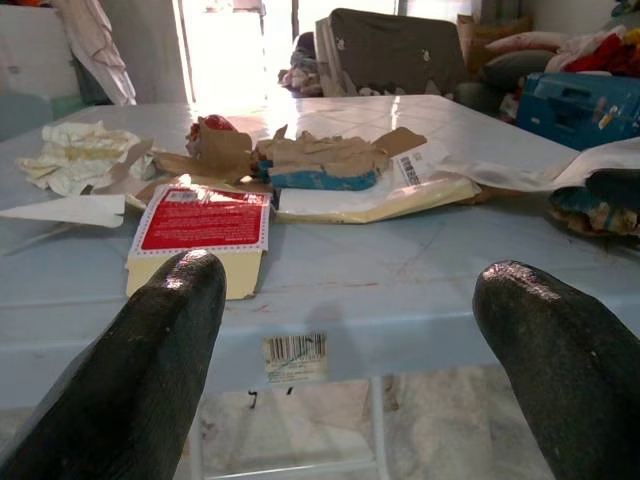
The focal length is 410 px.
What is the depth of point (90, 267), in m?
0.26
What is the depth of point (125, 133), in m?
0.42
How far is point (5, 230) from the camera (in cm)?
30.4
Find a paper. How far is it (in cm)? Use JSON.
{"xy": [103, 210], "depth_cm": 27.2}
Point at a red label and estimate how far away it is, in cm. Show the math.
Position in the image: (192, 217)
Endpoints: (152, 219), (261, 219)
Apparent span = 261 − 152 = 109 px
Real span ≈ 7.4 cm
Depth = focal length × real span / apparent span = 410 × 7.4 / 109 = 27.8 cm
